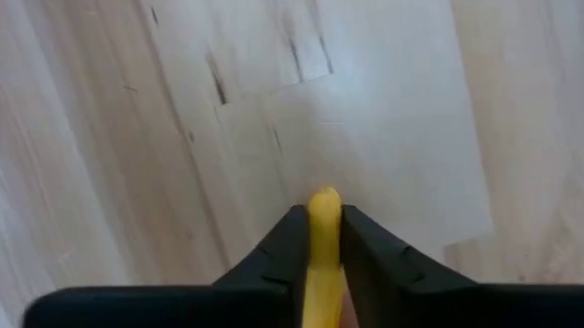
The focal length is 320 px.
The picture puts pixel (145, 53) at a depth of 95 mm.
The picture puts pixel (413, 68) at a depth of 103 mm.
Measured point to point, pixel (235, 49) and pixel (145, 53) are 27 mm apart.
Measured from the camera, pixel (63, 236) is 99 mm away.
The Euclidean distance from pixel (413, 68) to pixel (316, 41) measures 33 mm.
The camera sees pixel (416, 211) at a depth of 109 mm.
